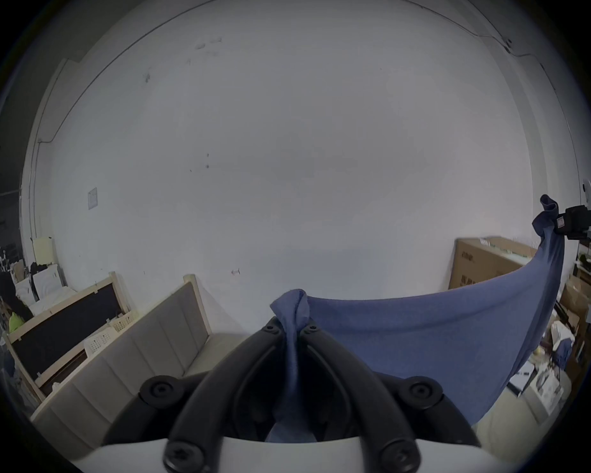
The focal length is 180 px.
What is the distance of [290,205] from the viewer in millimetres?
811

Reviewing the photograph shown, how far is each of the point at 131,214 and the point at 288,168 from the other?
1055 millimetres

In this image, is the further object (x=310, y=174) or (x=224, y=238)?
(x=224, y=238)

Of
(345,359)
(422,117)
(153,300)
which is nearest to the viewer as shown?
(345,359)

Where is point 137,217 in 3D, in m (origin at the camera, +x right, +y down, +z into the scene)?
(-1.001, -0.130, 0.864)

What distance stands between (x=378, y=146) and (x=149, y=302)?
67.79 inches

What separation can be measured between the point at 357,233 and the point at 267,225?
422 millimetres

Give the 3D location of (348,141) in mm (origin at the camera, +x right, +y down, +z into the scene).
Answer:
(242, -436, 739)

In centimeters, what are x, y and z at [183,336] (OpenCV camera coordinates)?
(-54.3, 48.2, 68.2)

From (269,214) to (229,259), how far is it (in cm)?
30.9

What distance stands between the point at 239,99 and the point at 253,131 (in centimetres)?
22.2

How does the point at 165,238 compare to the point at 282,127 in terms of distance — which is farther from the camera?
the point at 165,238

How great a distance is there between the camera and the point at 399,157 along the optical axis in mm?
733

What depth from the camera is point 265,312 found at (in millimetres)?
921

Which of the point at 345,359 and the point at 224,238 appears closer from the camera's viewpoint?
the point at 345,359

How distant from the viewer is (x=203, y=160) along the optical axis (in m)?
0.788

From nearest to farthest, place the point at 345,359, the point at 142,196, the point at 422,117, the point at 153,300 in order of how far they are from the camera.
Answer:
the point at 345,359
the point at 422,117
the point at 142,196
the point at 153,300

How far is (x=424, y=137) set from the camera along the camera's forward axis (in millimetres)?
693

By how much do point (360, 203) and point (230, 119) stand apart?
29.75 inches

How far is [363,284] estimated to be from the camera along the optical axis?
2.833ft

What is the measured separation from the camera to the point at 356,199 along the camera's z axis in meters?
0.790

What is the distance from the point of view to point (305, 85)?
69.0 centimetres

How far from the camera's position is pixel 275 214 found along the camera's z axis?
823 millimetres
